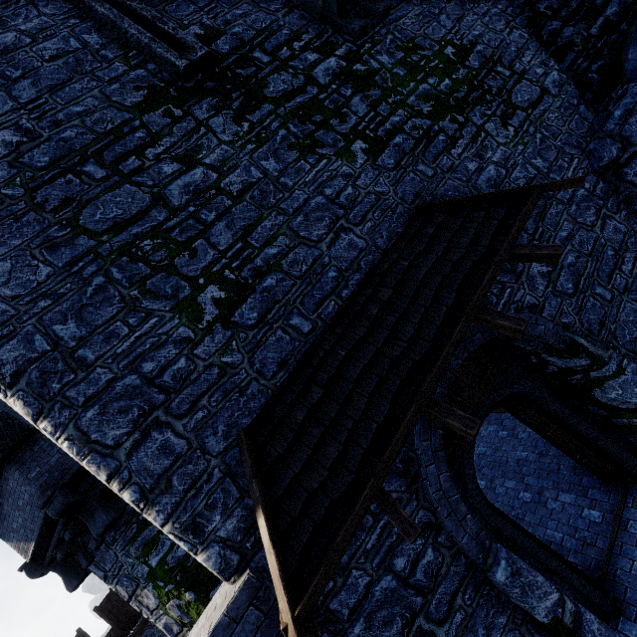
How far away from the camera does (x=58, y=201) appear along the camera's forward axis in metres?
4.20

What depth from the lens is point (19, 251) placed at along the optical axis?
392 centimetres

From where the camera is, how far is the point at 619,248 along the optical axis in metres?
5.56

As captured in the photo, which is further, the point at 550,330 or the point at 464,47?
the point at 464,47

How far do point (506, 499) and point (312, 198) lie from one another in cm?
778

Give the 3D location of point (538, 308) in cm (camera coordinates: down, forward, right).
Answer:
(-16, 489, 339)

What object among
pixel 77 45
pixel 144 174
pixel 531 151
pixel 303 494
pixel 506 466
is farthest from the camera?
pixel 506 466

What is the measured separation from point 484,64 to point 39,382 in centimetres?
934

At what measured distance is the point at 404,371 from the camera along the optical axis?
354 cm

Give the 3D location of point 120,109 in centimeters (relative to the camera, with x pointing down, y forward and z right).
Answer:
(-315, 480, -298)

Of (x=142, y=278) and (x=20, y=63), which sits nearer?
(x=142, y=278)

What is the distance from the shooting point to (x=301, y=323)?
421 cm

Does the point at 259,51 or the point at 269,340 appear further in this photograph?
the point at 259,51

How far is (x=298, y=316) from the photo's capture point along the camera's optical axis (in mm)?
4234

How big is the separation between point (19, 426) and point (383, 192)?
8.75m

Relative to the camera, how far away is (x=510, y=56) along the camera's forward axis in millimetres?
6805

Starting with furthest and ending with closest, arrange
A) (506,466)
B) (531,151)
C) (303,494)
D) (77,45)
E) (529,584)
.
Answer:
(506,466), (531,151), (77,45), (529,584), (303,494)

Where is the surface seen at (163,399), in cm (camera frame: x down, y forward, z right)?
(93, 366, -178)

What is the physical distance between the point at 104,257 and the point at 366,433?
387 cm

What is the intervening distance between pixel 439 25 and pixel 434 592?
9858 millimetres

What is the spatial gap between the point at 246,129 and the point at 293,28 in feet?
8.86

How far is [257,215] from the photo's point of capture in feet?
15.1

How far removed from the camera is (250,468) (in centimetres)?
333
